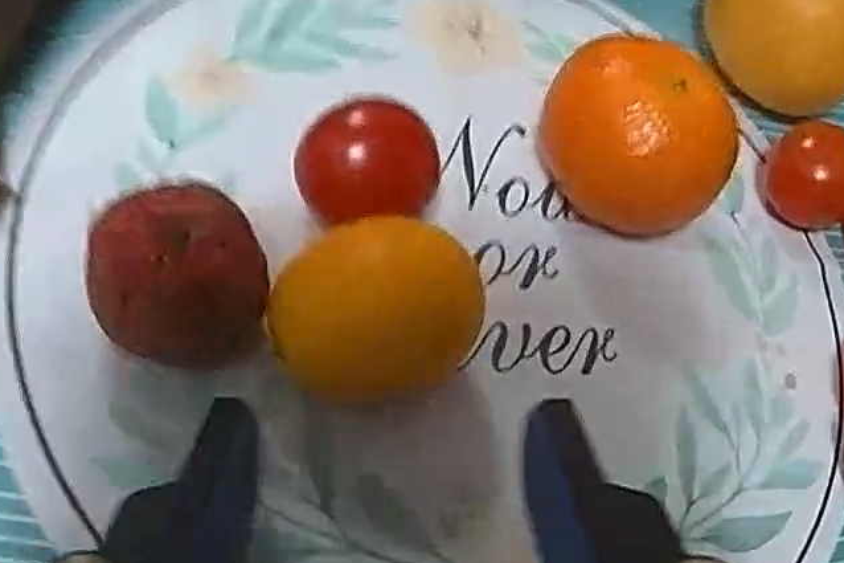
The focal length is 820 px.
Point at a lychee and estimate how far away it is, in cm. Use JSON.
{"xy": [176, 272], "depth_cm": 12.4}
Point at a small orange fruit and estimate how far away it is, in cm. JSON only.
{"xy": [375, 309], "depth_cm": 12.6}
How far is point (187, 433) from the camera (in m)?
0.134
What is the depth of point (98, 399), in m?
0.133
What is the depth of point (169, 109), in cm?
17.1
